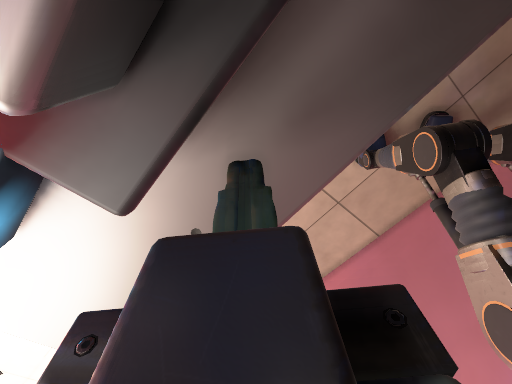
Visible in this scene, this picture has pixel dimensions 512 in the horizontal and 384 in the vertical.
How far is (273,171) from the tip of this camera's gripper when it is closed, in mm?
40

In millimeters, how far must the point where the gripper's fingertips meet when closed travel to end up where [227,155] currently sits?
33

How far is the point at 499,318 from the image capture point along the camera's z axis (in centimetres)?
43.2

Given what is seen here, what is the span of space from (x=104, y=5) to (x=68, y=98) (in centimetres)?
2.9

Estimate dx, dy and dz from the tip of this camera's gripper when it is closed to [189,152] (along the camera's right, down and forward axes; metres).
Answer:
(-0.043, -0.016, 0.024)

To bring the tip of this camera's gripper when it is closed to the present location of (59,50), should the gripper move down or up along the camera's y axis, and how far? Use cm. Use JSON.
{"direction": "up", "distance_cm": 1.9}

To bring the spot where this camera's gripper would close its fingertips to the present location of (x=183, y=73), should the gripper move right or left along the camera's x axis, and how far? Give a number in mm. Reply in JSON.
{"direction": "left", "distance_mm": 25}

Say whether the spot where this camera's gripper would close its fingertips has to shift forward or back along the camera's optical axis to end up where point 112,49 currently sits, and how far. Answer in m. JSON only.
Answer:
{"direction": "back", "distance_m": 0.087}

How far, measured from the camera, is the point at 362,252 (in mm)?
1289

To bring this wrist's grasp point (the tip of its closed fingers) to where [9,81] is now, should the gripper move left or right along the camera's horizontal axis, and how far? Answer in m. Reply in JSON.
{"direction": "left", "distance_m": 0.048}

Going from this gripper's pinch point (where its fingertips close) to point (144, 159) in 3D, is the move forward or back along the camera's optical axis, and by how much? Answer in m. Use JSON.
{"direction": "back", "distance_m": 0.038}

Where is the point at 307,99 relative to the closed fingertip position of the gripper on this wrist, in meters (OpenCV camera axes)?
(0.042, -0.050, 0.008)

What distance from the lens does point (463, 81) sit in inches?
36.01

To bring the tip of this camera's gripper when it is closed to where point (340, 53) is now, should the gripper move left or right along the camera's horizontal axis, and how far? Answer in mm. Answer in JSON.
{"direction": "right", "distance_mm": 61}

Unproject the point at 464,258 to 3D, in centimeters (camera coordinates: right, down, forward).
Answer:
(40.6, 12.9, 49.5)

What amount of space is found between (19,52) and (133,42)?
0.05m

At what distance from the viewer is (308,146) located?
19.3cm

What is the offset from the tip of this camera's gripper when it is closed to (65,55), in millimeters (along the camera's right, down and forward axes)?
(-39, -19, -107)

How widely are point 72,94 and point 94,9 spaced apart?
0.03 metres

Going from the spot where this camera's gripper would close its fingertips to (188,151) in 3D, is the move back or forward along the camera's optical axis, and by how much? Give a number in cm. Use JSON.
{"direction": "forward", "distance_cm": 2.3}
